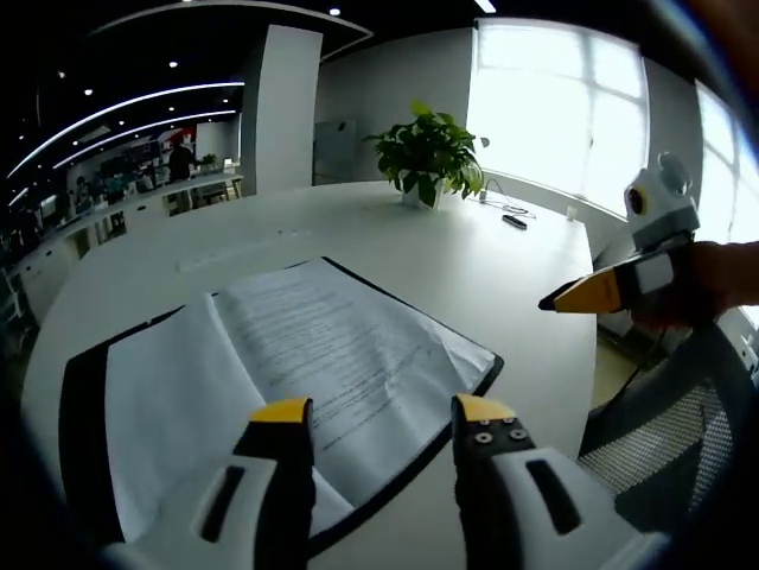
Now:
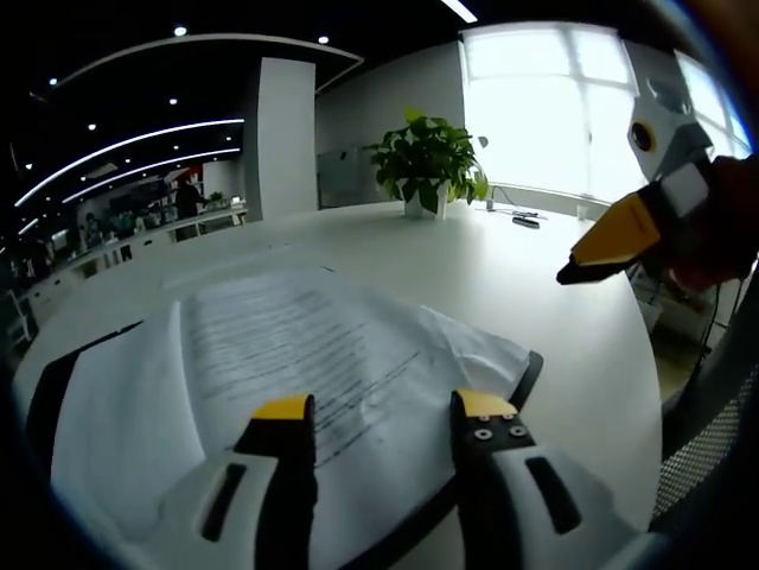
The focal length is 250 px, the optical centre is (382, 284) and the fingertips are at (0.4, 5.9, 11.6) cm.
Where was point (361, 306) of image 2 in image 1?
[374, 309]
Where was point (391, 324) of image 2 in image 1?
[398, 325]
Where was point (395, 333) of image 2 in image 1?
[401, 331]
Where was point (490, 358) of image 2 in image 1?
[469, 354]
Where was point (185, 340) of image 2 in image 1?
[232, 337]
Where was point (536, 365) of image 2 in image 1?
[498, 366]
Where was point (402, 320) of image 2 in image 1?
[407, 321]
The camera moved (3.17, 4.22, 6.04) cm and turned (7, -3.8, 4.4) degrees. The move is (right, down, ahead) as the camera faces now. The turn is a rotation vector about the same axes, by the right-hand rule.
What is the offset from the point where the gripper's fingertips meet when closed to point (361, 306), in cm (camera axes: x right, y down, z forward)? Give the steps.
Same point in image 1: (374, 309)
Lens distortion: small
Without the rotation = (374, 309) rotated by (-7, 3.8, -4.4) degrees = (394, 340)
Disparity in y = 340 - 306 = 34 px
Pixels from centre = 340 - 284 = 56 px
Depth = (focal length * move down - pixels from centre * move ahead) / disparity = (250 * 4.22 - 56 * 6.04) / 34 = (1055 - 338.24) / 34 = 716.76 / 34 = 21.1 cm
Right of the camera = (x - centre x) * depth / focal length = (361 - 382) * 21.1 / 250 = -1.8 cm
Down from the camera = (y - centre y) * depth / focal length = (306 - 284) * 21.1 / 250 = 1.9 cm
Offset = (right, down, depth) - fingertips = (-1.8, 1.9, 21.1) - (0.4, 5.9, 11.6) = (-2.2, -4.0, 9.5) cm
Between the fingers? no
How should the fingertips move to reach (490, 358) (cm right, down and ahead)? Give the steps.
Same point in image 1: (469, 354)
Lens distortion: too large to triangulate
Depth by eye: about 14.0 cm
Right of the camera: about 6.7 cm
Down from the camera: about 4.5 cm
Offset = (right, down, depth) - fingertips = (6.7, 4.5, 14.0) - (0.4, 5.9, 11.6) = (6.3, -1.4, 2.4) cm
Between the fingers? no
